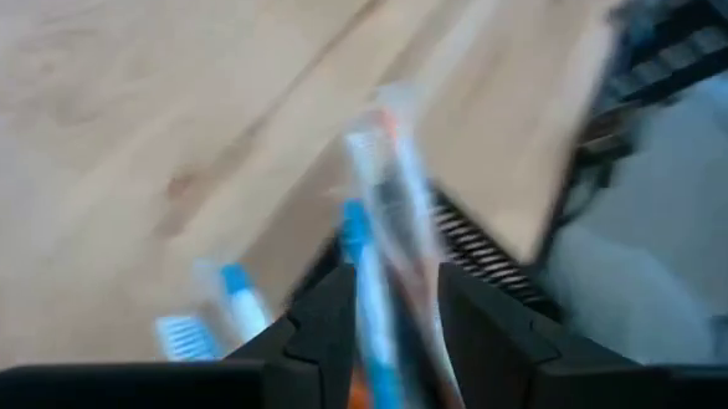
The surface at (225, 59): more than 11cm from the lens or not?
yep
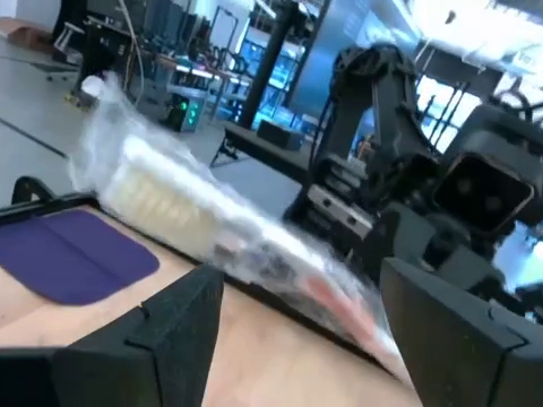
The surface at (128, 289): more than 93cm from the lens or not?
nope
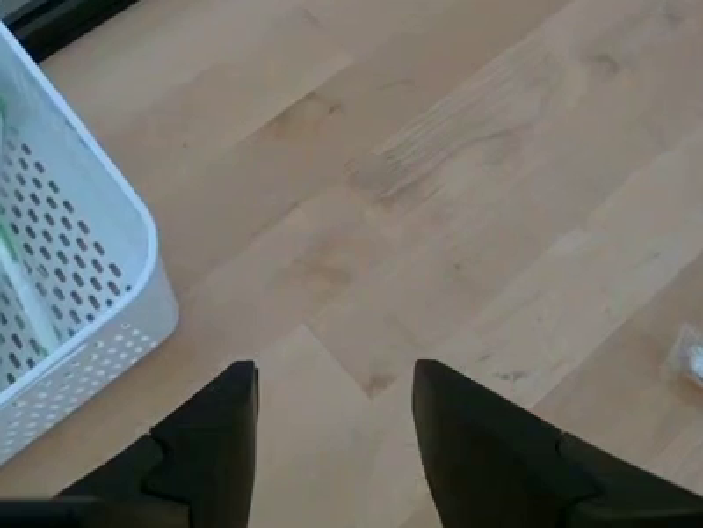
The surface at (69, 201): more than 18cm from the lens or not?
yep
